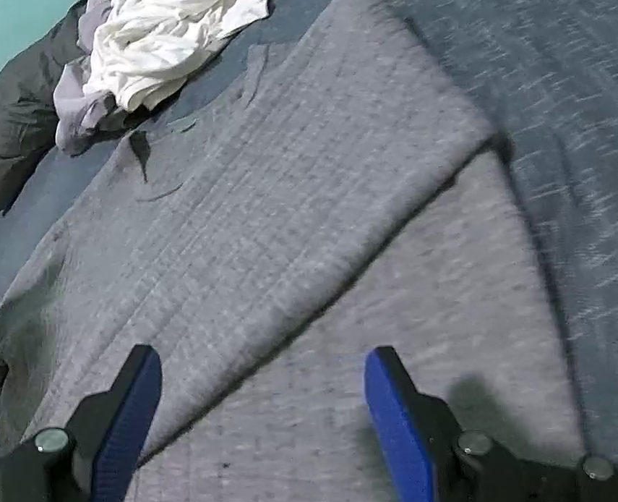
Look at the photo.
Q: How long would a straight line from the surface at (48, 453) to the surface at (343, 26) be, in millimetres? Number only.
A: 293
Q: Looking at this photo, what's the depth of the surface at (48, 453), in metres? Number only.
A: 0.070
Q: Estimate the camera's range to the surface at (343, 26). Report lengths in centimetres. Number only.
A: 27.6
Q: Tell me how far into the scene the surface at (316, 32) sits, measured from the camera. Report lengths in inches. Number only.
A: 11.7
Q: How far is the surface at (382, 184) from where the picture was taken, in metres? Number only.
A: 0.207
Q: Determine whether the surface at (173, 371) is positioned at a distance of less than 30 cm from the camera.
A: Yes.
